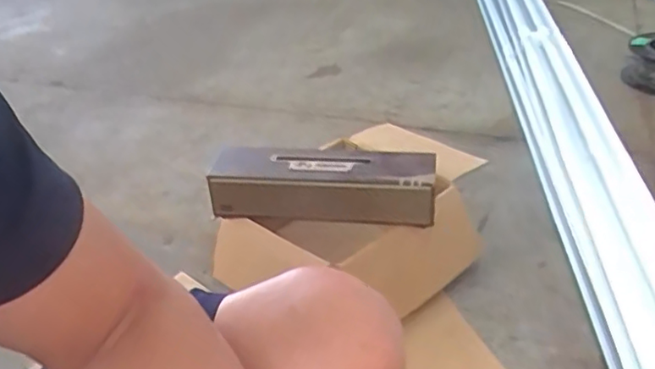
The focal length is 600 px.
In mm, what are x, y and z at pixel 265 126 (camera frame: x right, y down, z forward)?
(-186, -173, 1805)

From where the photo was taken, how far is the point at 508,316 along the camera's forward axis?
38.88 inches

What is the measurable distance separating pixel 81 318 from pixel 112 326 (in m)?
0.020

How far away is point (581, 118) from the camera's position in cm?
143.1

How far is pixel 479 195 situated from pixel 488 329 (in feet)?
1.304

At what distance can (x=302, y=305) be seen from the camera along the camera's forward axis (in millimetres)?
396

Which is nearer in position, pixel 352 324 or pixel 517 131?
pixel 352 324

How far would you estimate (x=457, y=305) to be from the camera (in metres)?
1.054

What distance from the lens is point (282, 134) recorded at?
68.64 inches

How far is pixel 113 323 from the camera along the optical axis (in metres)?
0.334

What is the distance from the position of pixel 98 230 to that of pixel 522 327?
78.8cm

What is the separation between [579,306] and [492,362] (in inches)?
8.55

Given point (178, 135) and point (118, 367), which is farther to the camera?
point (178, 135)

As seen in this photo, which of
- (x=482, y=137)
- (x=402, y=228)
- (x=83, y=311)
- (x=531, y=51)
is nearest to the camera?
(x=83, y=311)

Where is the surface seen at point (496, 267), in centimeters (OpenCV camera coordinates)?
(30.2, 14.8, 108.2)

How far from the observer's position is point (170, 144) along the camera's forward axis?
181.8 cm

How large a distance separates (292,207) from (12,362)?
548 millimetres

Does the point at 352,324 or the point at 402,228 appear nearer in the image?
the point at 352,324

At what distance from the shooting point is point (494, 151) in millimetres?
1488

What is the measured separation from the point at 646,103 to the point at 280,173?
127.8 centimetres

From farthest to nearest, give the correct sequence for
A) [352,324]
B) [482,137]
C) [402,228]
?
[482,137] > [402,228] > [352,324]

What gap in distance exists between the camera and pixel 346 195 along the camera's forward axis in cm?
102.0

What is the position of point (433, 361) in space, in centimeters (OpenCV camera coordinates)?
(16.5, 27.5, 93.9)
